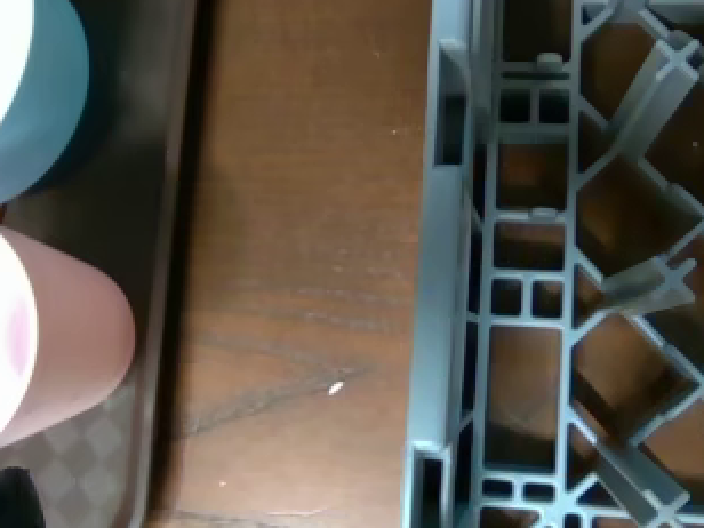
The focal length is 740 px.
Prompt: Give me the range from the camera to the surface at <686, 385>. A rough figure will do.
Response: about 24 centimeters

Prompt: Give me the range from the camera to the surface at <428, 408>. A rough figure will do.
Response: about 17 centimeters

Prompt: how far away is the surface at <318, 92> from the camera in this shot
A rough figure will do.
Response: about 29 centimeters

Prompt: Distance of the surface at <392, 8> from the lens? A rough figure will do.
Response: about 28 centimeters

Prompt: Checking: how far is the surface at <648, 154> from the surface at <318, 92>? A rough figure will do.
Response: about 12 centimeters

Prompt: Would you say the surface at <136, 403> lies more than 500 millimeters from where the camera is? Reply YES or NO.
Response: NO

